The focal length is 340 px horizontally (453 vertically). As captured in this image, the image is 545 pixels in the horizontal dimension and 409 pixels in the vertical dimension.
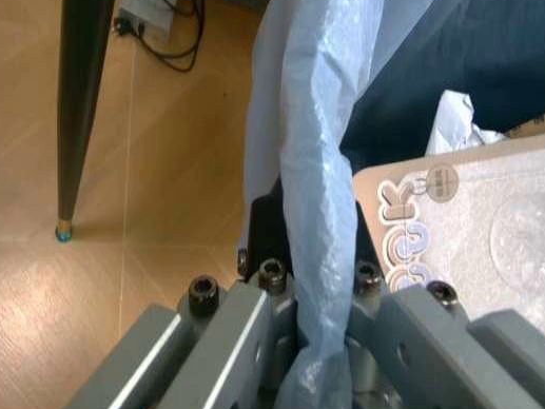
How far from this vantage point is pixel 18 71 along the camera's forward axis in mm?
763

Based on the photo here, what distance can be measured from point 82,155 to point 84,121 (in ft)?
0.26

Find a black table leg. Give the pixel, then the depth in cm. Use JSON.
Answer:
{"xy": [84, 71], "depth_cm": 37.6}

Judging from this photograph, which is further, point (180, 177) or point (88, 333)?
point (180, 177)

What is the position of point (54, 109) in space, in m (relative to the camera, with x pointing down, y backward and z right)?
(-0.164, -0.770, -0.499)

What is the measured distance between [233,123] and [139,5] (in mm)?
338

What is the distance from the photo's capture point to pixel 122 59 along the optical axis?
87.6 cm

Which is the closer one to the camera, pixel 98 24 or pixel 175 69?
pixel 98 24

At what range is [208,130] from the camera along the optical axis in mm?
940

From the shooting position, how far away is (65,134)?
0.45 metres

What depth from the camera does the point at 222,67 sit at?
1002mm

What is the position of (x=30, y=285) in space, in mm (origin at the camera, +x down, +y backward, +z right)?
(123, -692, -492)

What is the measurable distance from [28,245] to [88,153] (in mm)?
190

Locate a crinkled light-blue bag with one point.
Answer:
(312, 143)

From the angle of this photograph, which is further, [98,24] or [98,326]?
[98,326]

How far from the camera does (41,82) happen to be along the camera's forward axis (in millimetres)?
779

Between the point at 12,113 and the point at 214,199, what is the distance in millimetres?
473

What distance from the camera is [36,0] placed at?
0.81m

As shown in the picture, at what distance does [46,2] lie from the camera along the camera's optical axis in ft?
2.69
